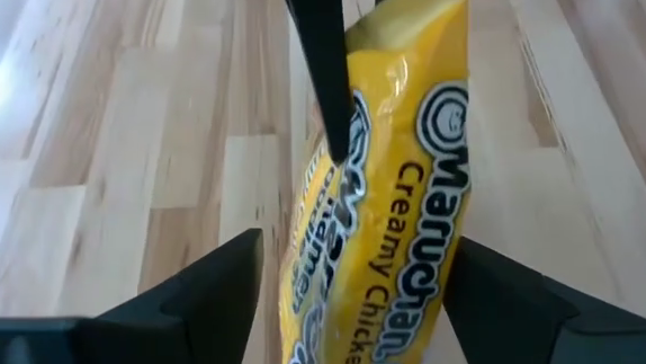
Which one is deeper in the image, the surface at (x=610, y=214) or the surface at (x=306, y=42)?
(A) the surface at (x=610, y=214)
(B) the surface at (x=306, y=42)
Answer: A
What distance separates the surface at (x=333, y=88) from the camera?
(A) 4.4 cm
(B) 1.0 cm
(C) 9.2 cm
(D) 2.1 cm
Answer: C
Tell me the distance from the camera to the surface at (x=531, y=214).
(A) 68.6 cm
(B) 21.9 cm
(C) 121.3 cm
(D) 38.8 cm
Answer: B
If I'm looking through this camera, how far away is the surface at (x=167, y=41)?
(A) 97.7 cm
(B) 28.4 cm
(C) 42.9 cm
(D) 64.8 cm
Answer: B
The surface at (x=65, y=216) or the surface at (x=337, y=277), farther from camera?
(A) the surface at (x=65, y=216)
(B) the surface at (x=337, y=277)
Answer: A
